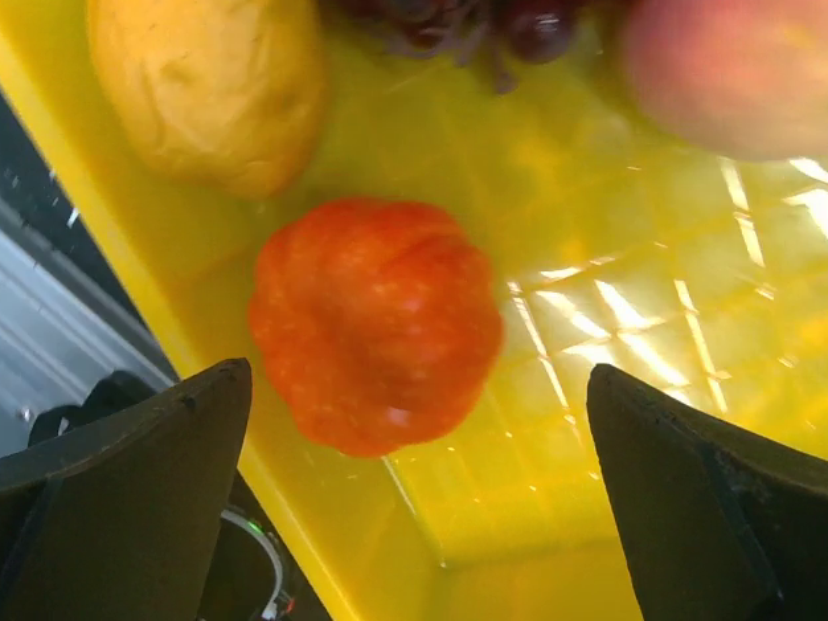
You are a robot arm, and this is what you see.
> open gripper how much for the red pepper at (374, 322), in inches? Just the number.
2.9
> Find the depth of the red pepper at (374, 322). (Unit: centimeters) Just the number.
15.9
